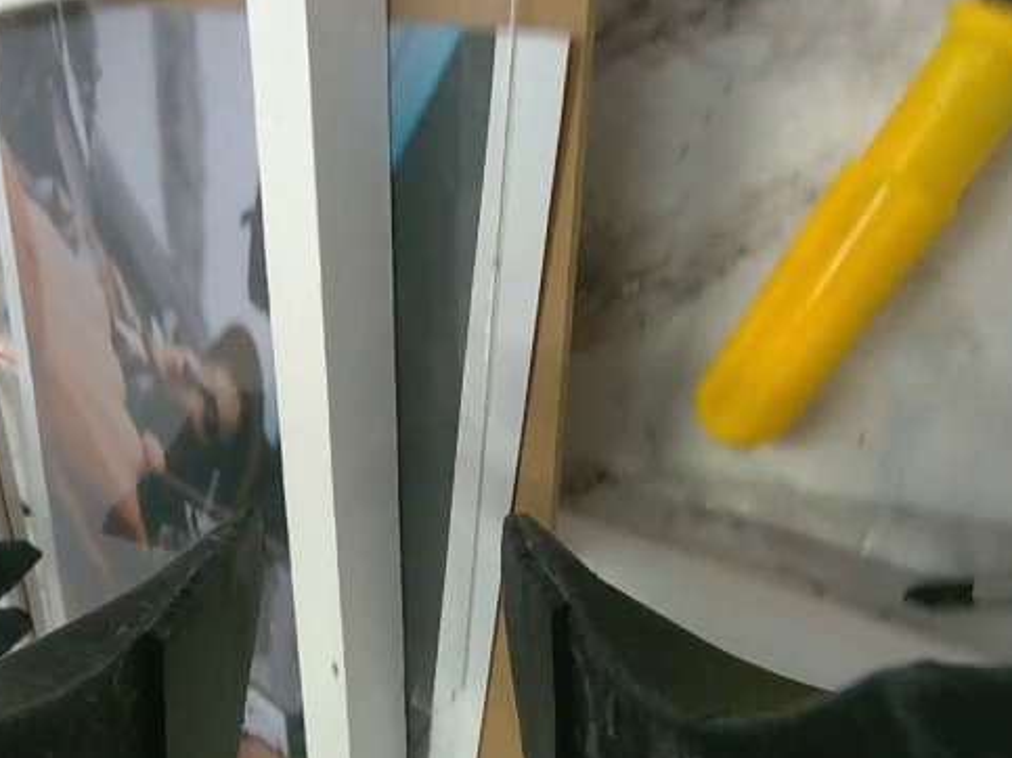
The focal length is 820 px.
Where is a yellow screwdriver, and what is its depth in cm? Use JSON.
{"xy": [1006, 40], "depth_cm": 11.4}
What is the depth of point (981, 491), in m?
0.139
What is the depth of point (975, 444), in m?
0.139
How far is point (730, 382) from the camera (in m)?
0.153
